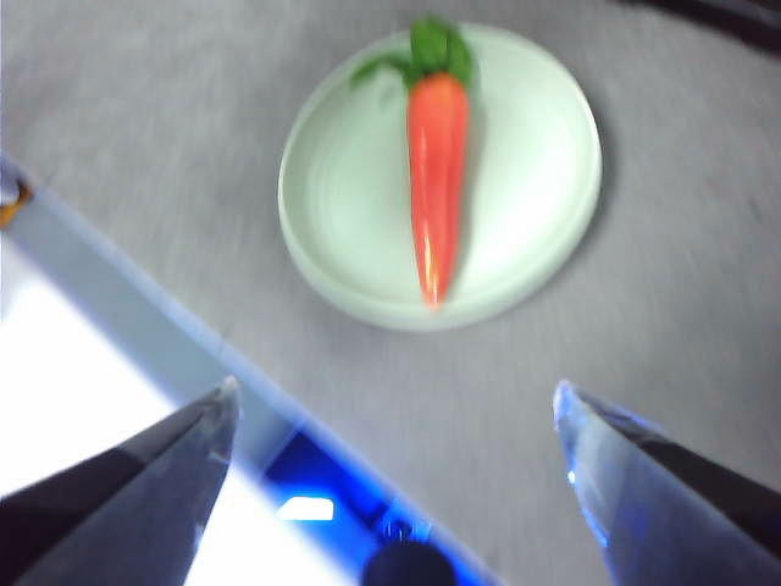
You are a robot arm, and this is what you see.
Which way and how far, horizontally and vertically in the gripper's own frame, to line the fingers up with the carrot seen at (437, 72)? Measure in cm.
right 2.4 cm; up 7.5 cm
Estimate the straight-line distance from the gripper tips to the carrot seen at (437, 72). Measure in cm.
27.3 cm
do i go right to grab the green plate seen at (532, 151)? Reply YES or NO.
YES
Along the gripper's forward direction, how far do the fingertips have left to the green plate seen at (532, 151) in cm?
23.9 cm
